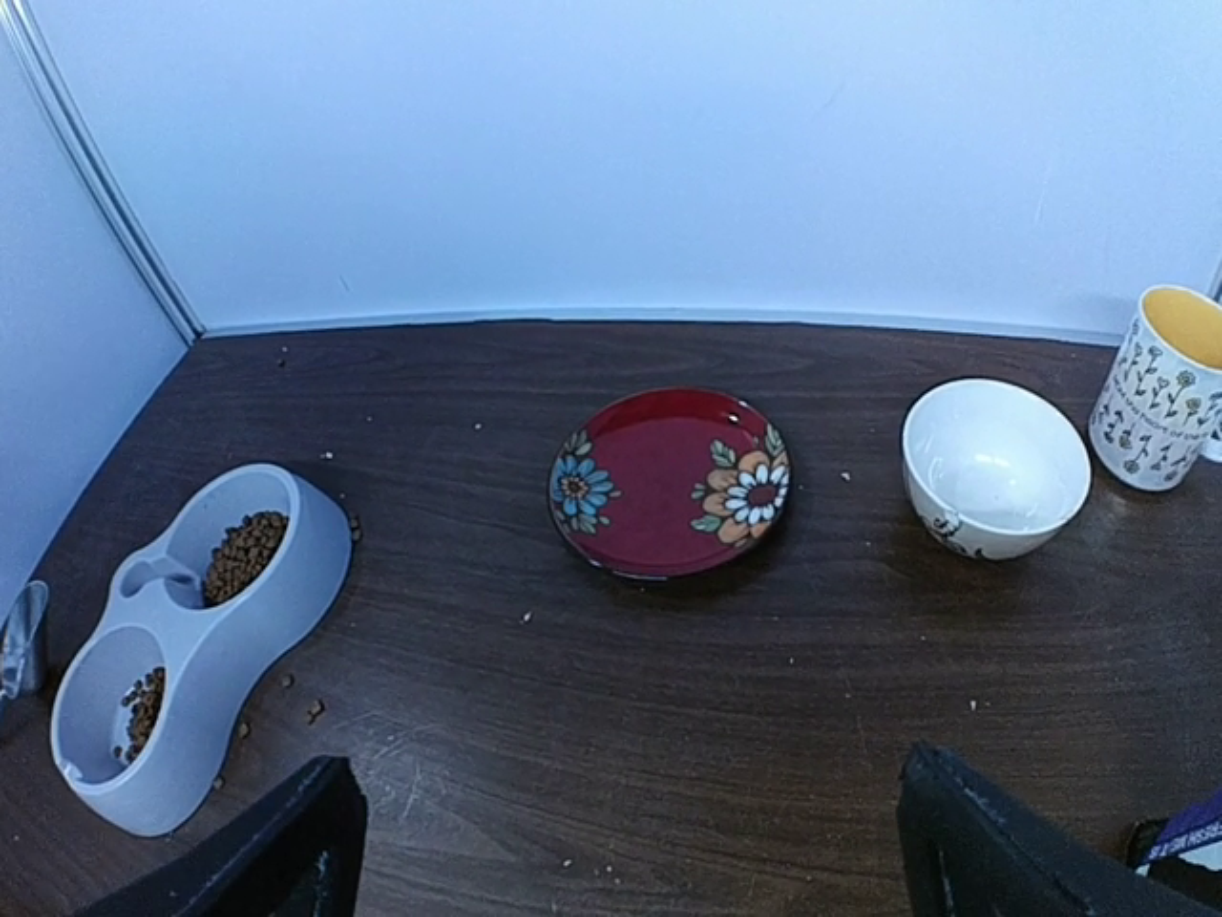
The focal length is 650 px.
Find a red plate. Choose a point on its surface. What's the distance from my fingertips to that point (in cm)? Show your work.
Where the fingertips would meet: at (630, 801), depth: about 9.2 cm
Red plate: at (669, 486), depth: about 42.6 cm
Forward = object depth - fingertip depth = 42.6 - 9.2 = 33.4 cm
Right of the fingertips: about 3.0 cm
Down from the fingertips: about -3.4 cm
Total distance = sqrt(forward^2 + right^2 + down^2) = sqrt(33.4^2 + 3.0^2 + (-3.4)^2) = 33.7 cm
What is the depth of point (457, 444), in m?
0.497
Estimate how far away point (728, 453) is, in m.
0.434
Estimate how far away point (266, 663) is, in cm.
38.3
